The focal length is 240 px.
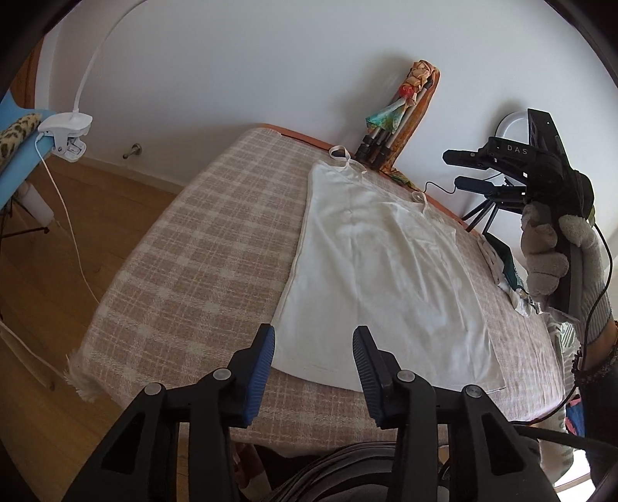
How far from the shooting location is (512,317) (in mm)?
426

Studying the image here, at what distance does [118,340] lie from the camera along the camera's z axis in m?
0.140

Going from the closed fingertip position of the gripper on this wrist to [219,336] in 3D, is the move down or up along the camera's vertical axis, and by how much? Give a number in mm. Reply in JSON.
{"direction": "down", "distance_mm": 24}

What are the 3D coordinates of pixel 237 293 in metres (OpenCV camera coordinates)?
(-0.070, 0.025, 0.216)

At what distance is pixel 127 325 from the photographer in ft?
0.498

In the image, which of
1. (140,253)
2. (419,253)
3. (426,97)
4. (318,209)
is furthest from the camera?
(426,97)

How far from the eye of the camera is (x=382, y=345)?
233mm

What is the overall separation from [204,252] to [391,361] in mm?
211

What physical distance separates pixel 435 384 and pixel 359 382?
0.345 ft

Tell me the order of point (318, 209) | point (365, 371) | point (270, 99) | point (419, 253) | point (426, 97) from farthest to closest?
point (270, 99) → point (426, 97) → point (419, 253) → point (318, 209) → point (365, 371)

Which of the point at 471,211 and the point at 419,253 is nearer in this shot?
the point at 419,253

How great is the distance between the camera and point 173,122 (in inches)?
21.51

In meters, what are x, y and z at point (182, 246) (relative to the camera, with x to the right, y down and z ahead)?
(-0.137, -0.021, 0.223)

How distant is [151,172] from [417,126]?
885 millimetres

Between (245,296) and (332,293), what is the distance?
0.298ft

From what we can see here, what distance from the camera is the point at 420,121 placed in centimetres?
47.1

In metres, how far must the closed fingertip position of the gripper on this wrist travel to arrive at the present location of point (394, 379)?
0.064

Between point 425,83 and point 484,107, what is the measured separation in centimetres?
21.7

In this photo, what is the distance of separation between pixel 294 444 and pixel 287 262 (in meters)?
0.185

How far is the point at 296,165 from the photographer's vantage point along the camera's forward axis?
42.2 centimetres

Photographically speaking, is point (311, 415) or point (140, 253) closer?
point (311, 415)

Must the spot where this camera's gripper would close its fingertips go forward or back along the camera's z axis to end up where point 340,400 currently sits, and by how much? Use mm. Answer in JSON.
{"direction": "forward", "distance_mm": 54}

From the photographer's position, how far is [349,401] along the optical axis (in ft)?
0.612

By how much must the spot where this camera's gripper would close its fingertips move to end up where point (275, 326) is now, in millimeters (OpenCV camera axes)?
(-32, 17, 72)

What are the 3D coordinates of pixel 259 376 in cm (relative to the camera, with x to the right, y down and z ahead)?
(-2.0, 4.2, 8.3)

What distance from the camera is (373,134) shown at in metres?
0.511

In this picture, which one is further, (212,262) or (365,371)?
(212,262)
